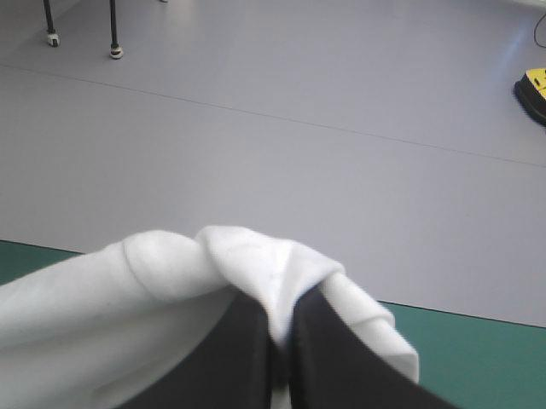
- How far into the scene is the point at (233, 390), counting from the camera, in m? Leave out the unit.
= 0.064
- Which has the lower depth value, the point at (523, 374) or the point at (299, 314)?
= point at (299, 314)
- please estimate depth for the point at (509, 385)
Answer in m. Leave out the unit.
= 0.493
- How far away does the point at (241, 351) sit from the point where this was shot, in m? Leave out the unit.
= 0.076
